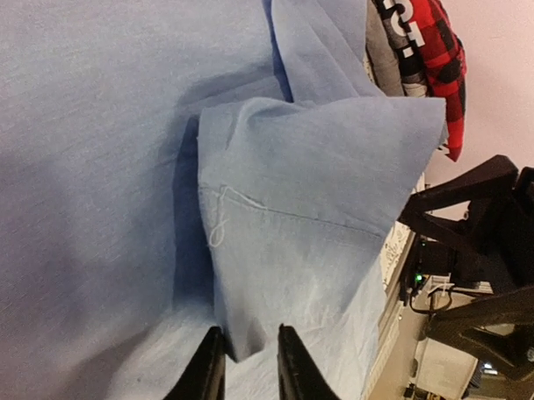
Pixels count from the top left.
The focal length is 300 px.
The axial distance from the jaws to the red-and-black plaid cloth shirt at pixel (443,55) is 10.2 inches.
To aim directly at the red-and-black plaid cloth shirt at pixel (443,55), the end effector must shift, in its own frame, up.
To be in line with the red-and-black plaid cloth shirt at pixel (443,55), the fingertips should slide 8.9 inches to the right.
